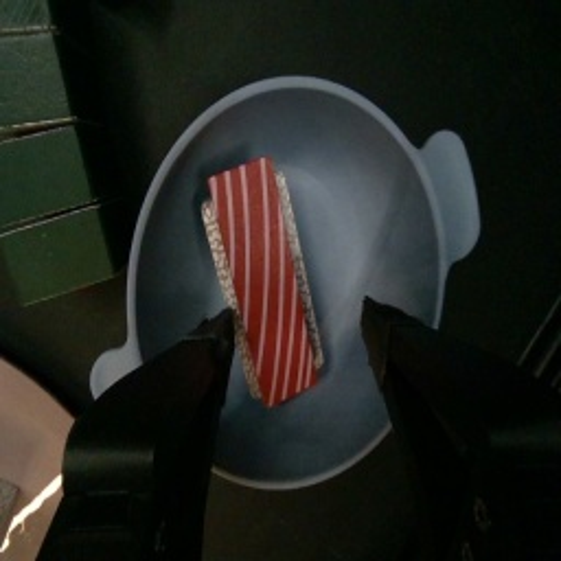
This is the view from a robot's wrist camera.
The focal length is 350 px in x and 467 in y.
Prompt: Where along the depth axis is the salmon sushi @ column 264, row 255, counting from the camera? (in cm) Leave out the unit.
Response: 14.3

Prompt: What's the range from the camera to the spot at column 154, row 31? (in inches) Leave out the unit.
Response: 5.9

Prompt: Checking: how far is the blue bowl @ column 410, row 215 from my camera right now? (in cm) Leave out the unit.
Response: 14.9

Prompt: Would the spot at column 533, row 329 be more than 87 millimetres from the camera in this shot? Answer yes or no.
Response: yes

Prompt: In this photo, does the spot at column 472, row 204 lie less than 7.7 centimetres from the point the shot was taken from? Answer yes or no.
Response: no

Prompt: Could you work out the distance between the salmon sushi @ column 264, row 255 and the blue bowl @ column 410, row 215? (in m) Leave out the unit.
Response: 0.065

